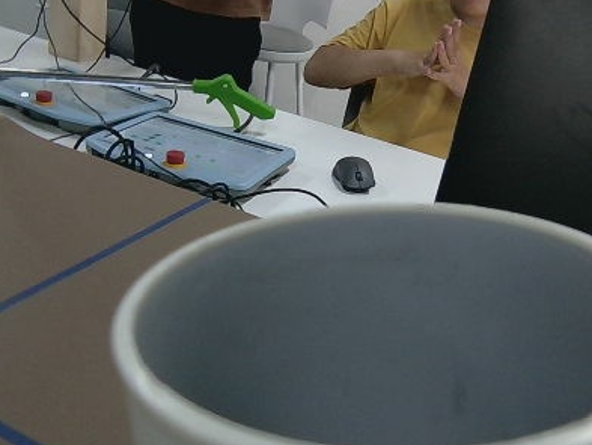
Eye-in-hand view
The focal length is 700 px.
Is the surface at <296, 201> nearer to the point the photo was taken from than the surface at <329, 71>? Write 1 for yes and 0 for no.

1

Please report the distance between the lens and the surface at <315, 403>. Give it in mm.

149 mm.

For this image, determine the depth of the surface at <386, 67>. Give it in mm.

1574 mm.

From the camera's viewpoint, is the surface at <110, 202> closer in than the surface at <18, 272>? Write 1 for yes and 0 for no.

0

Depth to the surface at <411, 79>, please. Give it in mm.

1574 mm.

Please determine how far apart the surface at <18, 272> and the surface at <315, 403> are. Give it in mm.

558 mm.

